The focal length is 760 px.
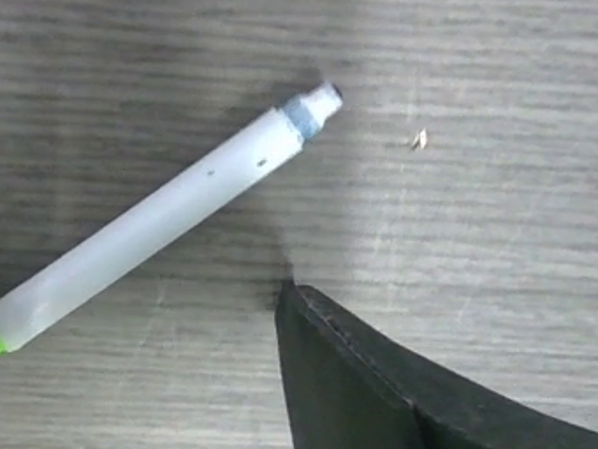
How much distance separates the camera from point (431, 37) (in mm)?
139

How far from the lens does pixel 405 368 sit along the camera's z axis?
10.2cm

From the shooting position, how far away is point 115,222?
0.135 meters

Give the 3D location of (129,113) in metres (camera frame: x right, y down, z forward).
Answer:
(-0.030, -0.020, 0.132)

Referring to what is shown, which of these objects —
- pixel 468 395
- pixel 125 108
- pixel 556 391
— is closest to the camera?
pixel 468 395

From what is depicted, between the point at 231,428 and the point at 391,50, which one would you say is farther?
the point at 231,428

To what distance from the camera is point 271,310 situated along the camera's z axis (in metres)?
0.155

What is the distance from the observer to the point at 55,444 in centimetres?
15.8

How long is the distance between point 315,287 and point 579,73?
0.061 metres

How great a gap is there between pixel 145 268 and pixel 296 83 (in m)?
0.045

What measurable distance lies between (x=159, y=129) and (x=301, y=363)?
1.88 inches

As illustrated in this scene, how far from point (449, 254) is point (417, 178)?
1.8cm

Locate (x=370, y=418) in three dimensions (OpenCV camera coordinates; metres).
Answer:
(0.008, 0.024, 0.098)

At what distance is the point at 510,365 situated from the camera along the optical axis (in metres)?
0.173

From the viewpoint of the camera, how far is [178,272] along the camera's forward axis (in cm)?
14.7

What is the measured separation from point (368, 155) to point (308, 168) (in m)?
0.011

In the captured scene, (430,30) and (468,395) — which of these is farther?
(430,30)

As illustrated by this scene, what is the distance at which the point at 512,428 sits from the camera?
0.083 m

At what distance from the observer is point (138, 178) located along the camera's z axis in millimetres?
138

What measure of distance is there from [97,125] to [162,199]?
18 millimetres

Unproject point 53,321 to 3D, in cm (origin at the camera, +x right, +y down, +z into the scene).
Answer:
(-4.5, 1.8, 13.6)

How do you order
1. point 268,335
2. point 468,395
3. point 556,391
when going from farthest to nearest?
point 556,391
point 268,335
point 468,395

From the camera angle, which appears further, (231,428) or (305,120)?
(231,428)
